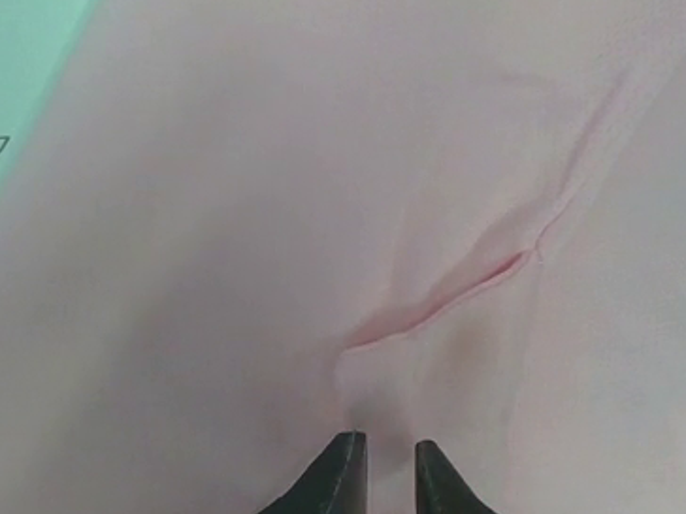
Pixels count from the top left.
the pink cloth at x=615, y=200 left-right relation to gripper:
right
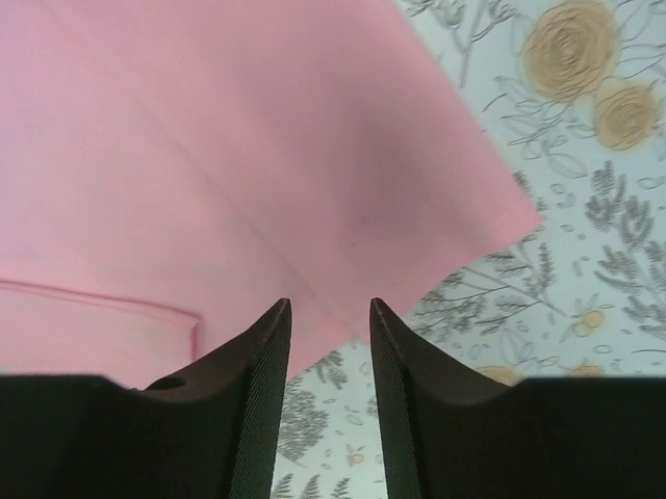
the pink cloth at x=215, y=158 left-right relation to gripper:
left
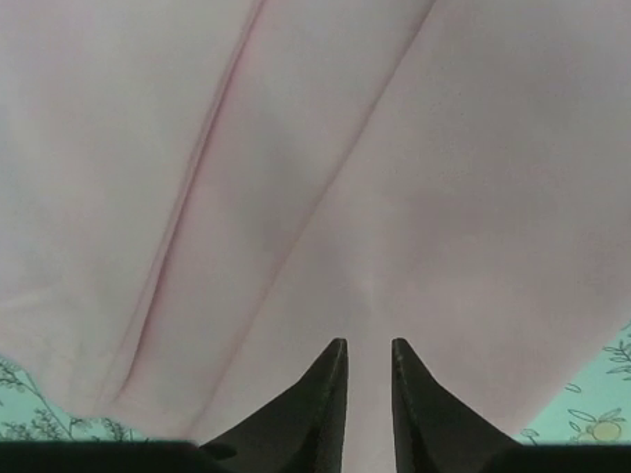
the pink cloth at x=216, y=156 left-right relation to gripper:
left
